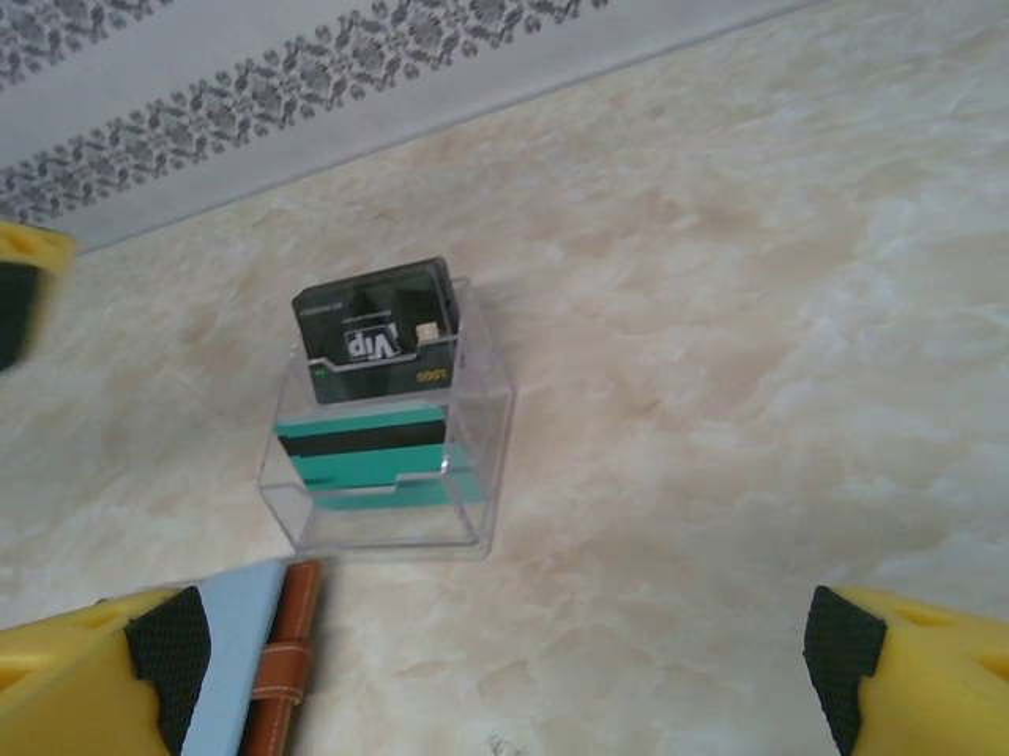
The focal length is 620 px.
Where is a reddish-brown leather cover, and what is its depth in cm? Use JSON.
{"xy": [286, 662], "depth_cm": 25.7}
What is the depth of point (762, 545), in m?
0.231
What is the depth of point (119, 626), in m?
0.076
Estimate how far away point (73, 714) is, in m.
0.067
